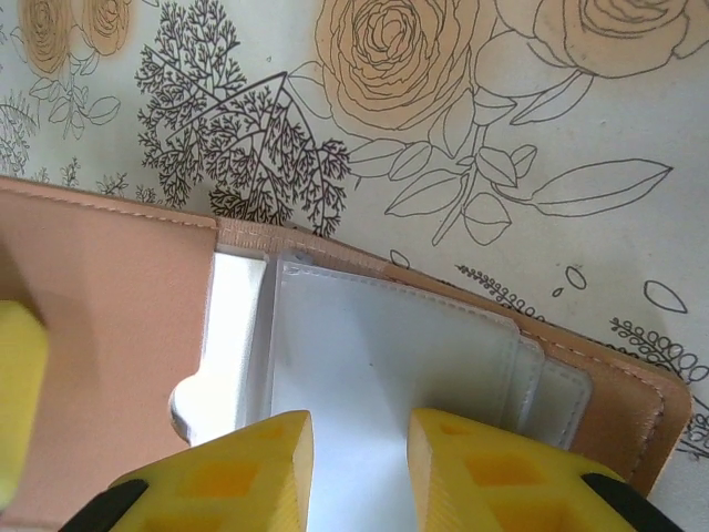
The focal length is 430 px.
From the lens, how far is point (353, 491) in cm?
10.1

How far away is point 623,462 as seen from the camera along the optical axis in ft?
0.245

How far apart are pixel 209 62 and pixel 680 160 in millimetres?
109

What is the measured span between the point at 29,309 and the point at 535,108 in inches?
4.74

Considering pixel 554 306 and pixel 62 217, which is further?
pixel 62 217

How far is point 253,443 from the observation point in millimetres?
75

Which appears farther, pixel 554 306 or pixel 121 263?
pixel 121 263

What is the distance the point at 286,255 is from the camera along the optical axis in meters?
0.102

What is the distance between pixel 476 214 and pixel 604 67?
3.1cm

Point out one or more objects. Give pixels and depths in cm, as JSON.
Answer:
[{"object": "card holder", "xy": [99, 334], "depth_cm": 10.6}]

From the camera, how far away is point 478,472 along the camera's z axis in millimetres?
71

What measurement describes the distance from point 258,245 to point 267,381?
3.3cm

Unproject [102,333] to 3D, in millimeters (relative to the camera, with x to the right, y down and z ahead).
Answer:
(-63, 17, 106)

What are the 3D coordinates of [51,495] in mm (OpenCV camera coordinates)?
(-84, 63, 118)

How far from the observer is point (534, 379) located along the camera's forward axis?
0.080 meters

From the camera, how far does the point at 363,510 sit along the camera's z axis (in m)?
0.101

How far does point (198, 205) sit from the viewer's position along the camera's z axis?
12.7 centimetres

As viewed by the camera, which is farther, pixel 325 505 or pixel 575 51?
pixel 325 505
